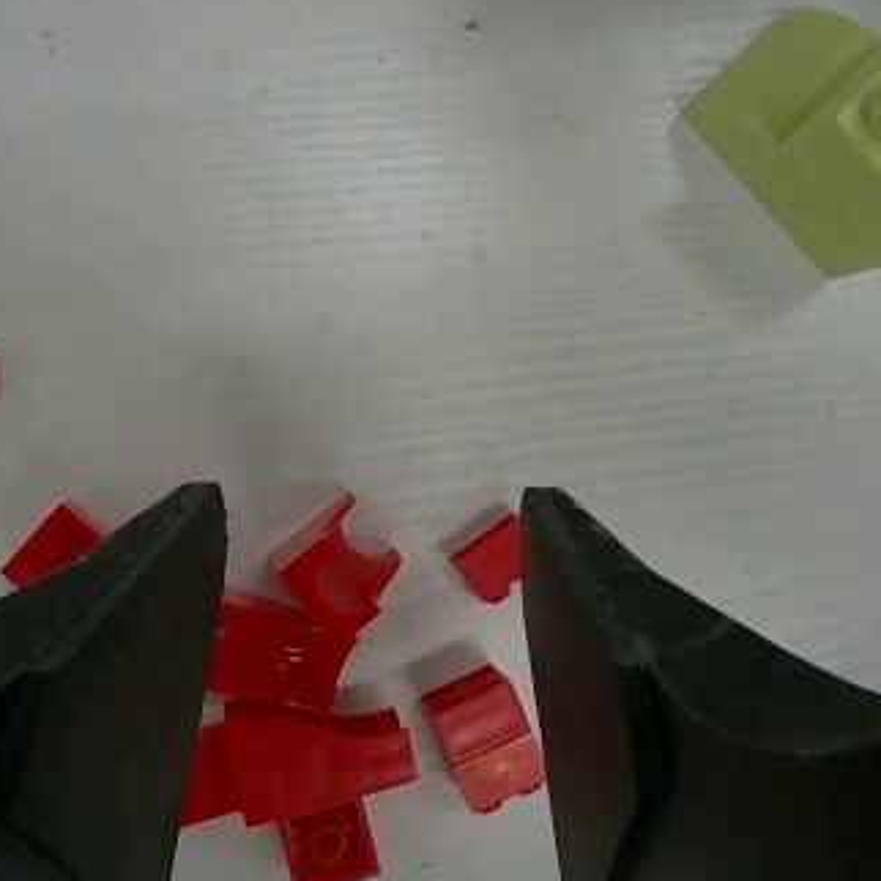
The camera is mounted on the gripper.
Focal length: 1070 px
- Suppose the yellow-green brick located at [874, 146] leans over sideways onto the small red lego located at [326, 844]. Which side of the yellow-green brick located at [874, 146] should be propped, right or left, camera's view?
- Left
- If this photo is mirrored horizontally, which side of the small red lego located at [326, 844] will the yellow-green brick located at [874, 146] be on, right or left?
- Left
